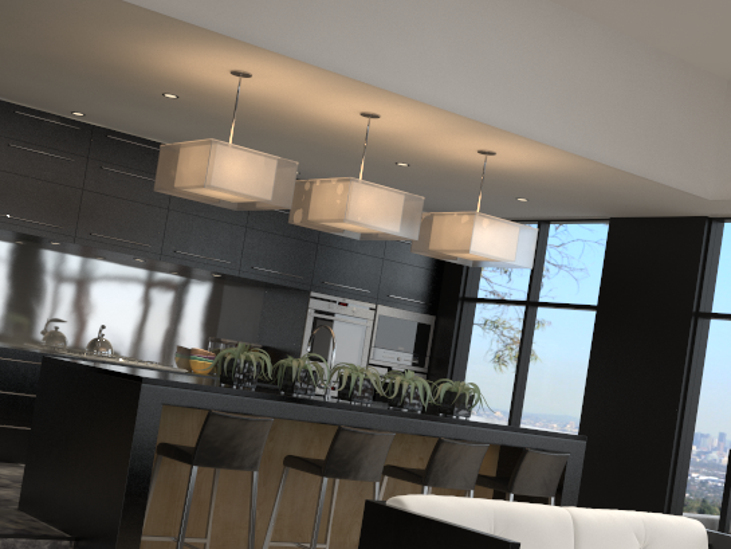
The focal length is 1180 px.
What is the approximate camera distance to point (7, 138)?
820 cm

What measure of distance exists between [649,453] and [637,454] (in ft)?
0.36

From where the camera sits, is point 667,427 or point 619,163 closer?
point 619,163

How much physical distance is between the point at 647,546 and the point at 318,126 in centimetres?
341

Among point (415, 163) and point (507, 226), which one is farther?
point (415, 163)

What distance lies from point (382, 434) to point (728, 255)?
3.59 m

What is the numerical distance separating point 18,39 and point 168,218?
2.78 m

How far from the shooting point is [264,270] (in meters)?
9.53

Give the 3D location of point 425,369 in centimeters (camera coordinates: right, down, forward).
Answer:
(54, 86, 1065)

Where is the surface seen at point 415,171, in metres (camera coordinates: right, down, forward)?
(0.35, -0.74, 8.60)

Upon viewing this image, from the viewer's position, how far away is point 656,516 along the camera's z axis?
5.56 metres

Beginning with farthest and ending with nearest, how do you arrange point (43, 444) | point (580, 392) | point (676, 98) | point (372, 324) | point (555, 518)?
point (372, 324)
point (580, 392)
point (676, 98)
point (43, 444)
point (555, 518)

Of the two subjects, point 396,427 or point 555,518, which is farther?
point 396,427

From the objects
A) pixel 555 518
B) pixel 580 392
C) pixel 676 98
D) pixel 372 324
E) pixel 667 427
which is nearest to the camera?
pixel 555 518

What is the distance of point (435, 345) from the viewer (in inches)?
420

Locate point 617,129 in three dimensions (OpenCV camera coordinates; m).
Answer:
(1.55, -0.89, 7.46)

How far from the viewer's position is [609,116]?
7.41 meters

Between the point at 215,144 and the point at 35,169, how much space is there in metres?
2.82

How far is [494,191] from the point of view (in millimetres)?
8959

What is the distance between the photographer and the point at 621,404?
8956mm

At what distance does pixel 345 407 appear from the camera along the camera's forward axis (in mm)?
6187

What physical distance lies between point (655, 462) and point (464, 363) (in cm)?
230

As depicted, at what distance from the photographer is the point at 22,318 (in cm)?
900
